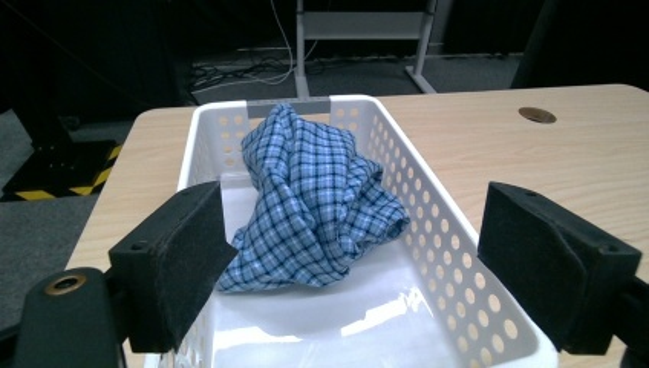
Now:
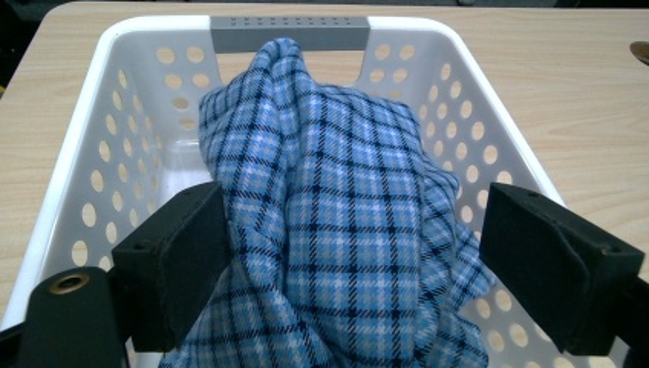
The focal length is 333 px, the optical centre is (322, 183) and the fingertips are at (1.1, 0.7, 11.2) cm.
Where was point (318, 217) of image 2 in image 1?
[301, 174]
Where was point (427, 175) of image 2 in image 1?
[356, 160]
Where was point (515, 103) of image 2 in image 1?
[438, 145]
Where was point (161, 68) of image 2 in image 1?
[220, 128]
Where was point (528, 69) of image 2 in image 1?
[448, 127]
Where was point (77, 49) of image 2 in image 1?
[157, 133]
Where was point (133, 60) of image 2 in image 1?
[207, 125]
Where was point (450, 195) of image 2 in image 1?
[367, 170]
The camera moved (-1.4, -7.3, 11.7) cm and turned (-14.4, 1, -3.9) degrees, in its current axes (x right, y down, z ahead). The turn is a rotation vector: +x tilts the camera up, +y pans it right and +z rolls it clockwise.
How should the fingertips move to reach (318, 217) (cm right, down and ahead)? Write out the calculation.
Match in image 1: (301, 174)
Lens distortion: small
With the camera's turn undone = (301, 174) rotated by (14.4, -1, 3.9) degrees = (298, 86)
Shift in y = 86 − 217 = -131 px
Pixels from centre = 86 − 183 = -97 px
Depth = (focal length × move down − pixels from centre × move ahead) ÷ shift = (333 × (-7.3) − (-97) × 11.7) ÷ (-131) = (-2430.9 − (-1134.9)) ÷ (-131) = -1296 ÷ (-131) = 9.9 cm
Right of the camera = (x − centre x) × depth ÷ focal length = (318 − 322) × 9.9 ÷ 333 = -0.1 cm
Down from the camera = (y − centre y) × depth ÷ focal length = (217 − 183) × 9.9 ÷ 333 = 1.0 cm
Offset = (right, down, depth) − fingertips = (-0.1, 1.0, 9.9) − (1.1, 0.7, 11.2) = (-1.2, 0.3, -1.3) cm
Between the fingers? yes
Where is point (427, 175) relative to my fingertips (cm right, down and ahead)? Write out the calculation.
Match in image 1: (356, 160)
Lens distortion: small
With the camera's turn undone = (356, 160) rotated by (14.4, -1, 3.9) degrees = (356, 75)
Shift in y = 75 − 175 = -100 px
Pixels from centre = 75 − 183 = -108 px
Depth = (focal length × move down − pixels from centre × move ahead) ÷ shift = (333 × (-7.3) − (-108) × 11.7) ÷ (-100) = (-2430.9 − (-1263.6)) ÷ (-100) = -1167.3 ÷ (-100) = 11.7 cm
Right of the camera = (x − centre x) × depth ÷ focal length = (427 − 322) × 11.7 ÷ 333 = 3.7 cm
Down from the camera = (y − centre y) × depth ÷ focal length = (175 − 183) × 11.7 ÷ 333 = -0.3 cm
Offset = (right, down, depth) − fingertips = (3.7, -0.3, 11.7) − (1.1, 0.7, 11.2) = (2.6, -1.0, 0.5) cm
Between the fingers? maybe
